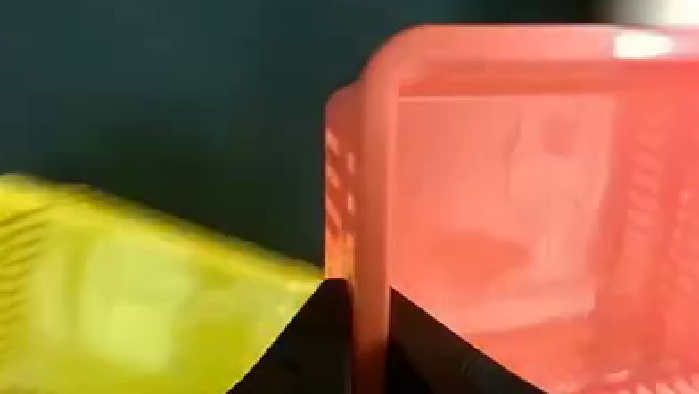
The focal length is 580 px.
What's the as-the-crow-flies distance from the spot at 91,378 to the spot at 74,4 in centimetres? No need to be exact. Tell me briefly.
Somewhere around 16 cm.
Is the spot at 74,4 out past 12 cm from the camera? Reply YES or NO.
YES.
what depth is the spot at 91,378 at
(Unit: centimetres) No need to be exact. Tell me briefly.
About 24 cm.
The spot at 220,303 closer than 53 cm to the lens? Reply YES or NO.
YES.
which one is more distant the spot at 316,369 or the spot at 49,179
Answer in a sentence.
The spot at 49,179, it's more distant.
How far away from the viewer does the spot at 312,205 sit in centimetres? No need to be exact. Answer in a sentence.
I'd estimate 25 cm.
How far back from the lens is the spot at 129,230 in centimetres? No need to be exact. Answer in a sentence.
The spot at 129,230 sits about 23 cm away.
